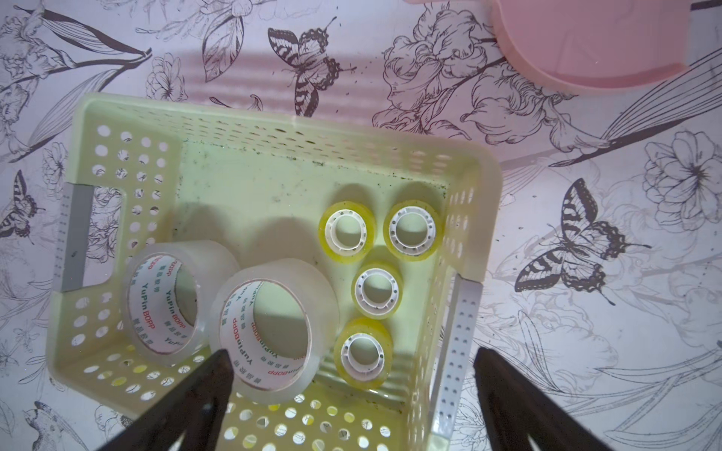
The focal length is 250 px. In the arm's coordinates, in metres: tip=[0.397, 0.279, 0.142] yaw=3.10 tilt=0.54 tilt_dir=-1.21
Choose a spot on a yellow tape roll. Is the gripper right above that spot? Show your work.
Yellow tape roll: at (364, 376)
Spot straight below the gripper: (388, 288)
Error right in the picture: about -0.018 m
Error up in the picture: about -0.066 m
Picture right, in the arm's axes = (cos(yaw), sin(yaw)) = (cos(3.10), sin(3.10)) = (-0.999, 0.042)
Picture up, in the arm's axes = (-sin(yaw), cos(yaw)) = (-0.042, -0.999)
Move = error right * picture right + error up * picture up = -0.018 * (-0.999, 0.042) + (-0.066) * (-0.042, -0.999) = (0.021, 0.065) m
New position = tip + move = (0.397, 0.279) + (0.021, 0.065) = (0.418, 0.344) m
Length of the move = sqrt(0.021^2 + 0.065^2) = 0.068 m
Lined up (within 0.02 m)? 0.068 >= 0.02, so no
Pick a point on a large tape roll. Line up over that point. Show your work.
Large tape roll: at (166, 334)
Spot straight below the gripper: (388, 288)
Error right in the picture: about -0.206 m
Error up in the picture: about -0.047 m
Picture right, in the arm's axes = (cos(yaw), sin(yaw)) = (cos(3.10), sin(3.10)) = (-0.999, 0.042)
Picture up, in the arm's axes = (-sin(yaw), cos(yaw)) = (-0.042, -0.999)
Move = error right * picture right + error up * picture up = -0.206 * (-0.999, 0.042) + (-0.047) * (-0.042, -0.999) = (0.208, 0.038) m
New position = tip + move = (0.397, 0.279) + (0.208, 0.038) = (0.605, 0.317) m
Length of the move = sqrt(0.208^2 + 0.038^2) = 0.211 m
Lined up already (within 0.02 m)? 0.211 >= 0.02, so no
